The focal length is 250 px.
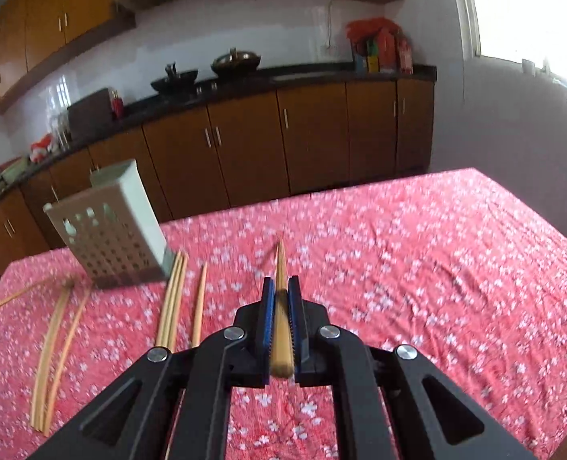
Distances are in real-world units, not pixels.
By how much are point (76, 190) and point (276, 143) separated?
1.316 meters

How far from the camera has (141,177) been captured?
1255mm

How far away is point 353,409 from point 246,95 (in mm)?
1367

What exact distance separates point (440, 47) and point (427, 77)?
0.273 metres

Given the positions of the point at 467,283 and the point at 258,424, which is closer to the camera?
the point at 258,424

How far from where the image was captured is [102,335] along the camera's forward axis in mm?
217

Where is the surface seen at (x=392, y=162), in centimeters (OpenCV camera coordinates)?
(78.3, -47.9, 161.2)

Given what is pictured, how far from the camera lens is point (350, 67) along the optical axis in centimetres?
165.4

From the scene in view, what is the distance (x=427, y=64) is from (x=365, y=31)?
20.61 inches

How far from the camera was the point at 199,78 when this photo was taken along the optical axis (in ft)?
4.866

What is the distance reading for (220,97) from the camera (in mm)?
1137

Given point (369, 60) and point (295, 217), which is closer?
point (295, 217)

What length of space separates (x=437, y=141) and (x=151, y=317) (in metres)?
1.995

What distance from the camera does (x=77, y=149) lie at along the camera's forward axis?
1.026 metres

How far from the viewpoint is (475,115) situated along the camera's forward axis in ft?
3.590

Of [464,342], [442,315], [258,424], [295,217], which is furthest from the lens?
[295,217]

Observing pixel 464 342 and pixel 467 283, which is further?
pixel 467 283

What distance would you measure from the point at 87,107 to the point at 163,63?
0.691 m

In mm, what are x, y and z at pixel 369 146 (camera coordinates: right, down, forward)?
(565, -548, 1499)

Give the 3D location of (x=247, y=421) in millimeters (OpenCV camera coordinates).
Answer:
(-27, 150, 151)

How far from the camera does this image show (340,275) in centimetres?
26.9

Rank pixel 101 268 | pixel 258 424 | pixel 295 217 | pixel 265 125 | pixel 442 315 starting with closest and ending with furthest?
1. pixel 258 424
2. pixel 442 315
3. pixel 101 268
4. pixel 295 217
5. pixel 265 125

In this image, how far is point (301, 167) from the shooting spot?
1.486 meters
